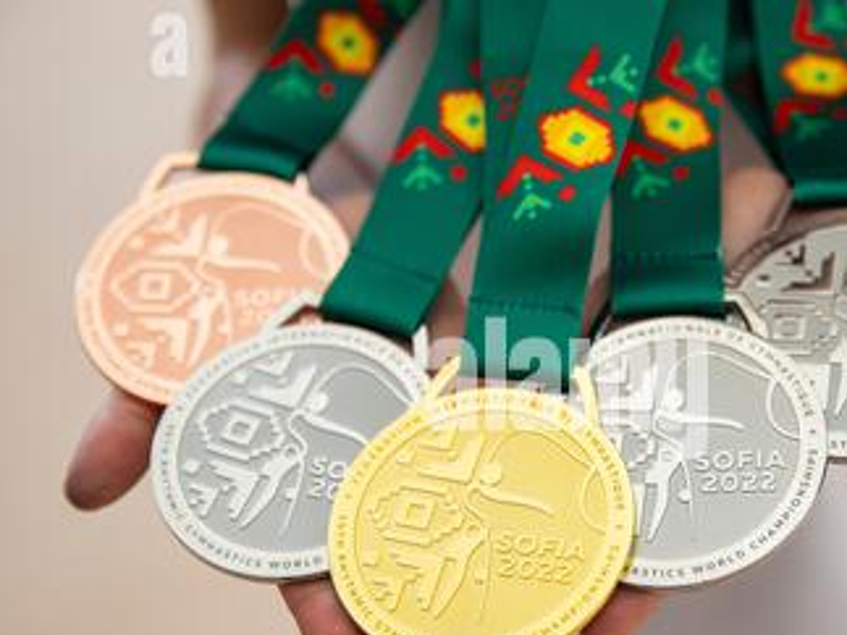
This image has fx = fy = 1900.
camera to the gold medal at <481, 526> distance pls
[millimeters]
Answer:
Maybe 441 mm.
